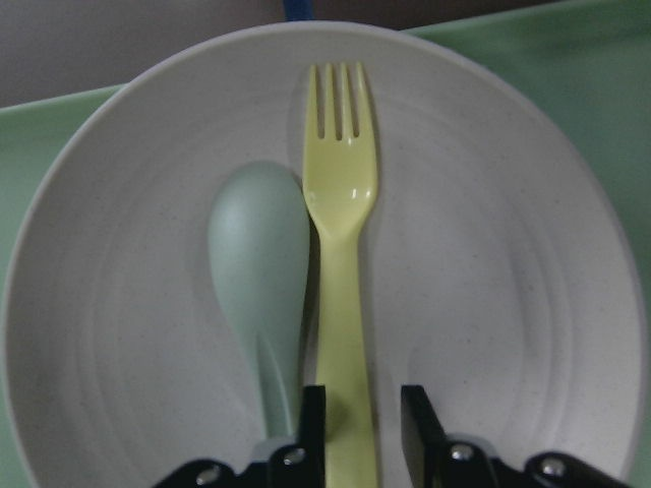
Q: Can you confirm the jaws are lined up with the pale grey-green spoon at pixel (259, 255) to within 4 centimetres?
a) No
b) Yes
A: a
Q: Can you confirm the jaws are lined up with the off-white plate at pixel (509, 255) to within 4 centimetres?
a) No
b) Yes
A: a
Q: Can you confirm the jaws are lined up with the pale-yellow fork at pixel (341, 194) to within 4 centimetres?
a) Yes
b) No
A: b
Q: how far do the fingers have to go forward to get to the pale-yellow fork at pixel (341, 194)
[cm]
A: 1.1 centimetres
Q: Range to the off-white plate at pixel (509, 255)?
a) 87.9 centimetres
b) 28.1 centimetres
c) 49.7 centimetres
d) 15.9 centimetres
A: d
